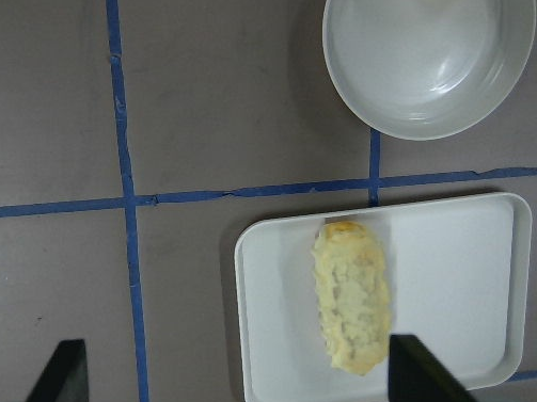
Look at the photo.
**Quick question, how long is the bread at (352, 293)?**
Around 0.154 m.

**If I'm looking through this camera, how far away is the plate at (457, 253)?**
Around 0.510 m.

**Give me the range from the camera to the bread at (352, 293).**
Around 0.460 m.

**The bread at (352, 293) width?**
Around 0.066 m.

